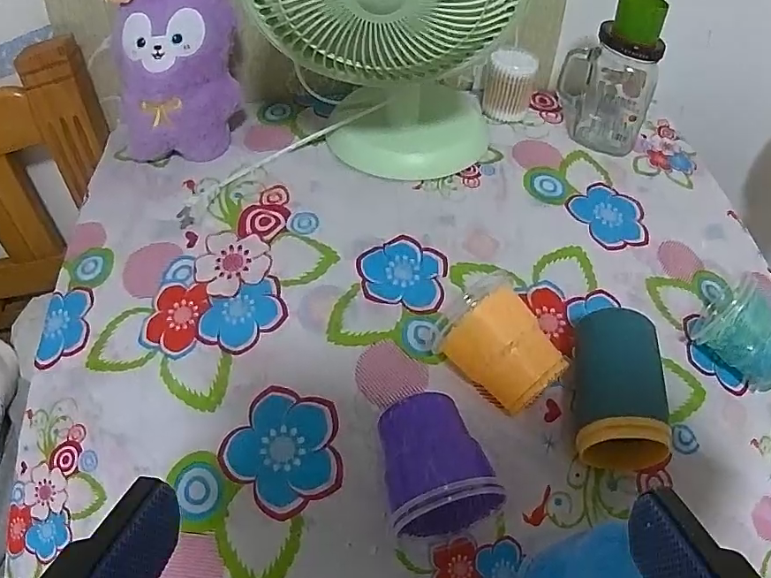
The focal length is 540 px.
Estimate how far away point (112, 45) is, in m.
0.46
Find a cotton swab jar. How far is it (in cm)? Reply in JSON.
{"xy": [511, 82], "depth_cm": 54.7}
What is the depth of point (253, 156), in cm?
54.0
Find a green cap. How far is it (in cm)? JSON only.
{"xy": [642, 17], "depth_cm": 43.4}
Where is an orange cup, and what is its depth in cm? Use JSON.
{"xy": [502, 347], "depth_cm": 34.9}
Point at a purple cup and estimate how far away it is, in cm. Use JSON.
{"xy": [435, 469], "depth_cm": 29.1}
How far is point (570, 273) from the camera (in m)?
0.46
